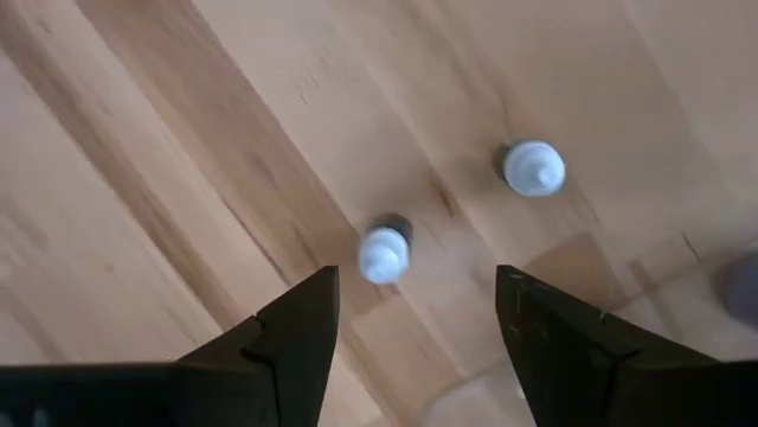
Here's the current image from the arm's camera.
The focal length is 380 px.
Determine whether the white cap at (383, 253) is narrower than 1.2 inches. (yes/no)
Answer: Yes.
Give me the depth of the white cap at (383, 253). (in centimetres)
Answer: 13.2 centimetres.
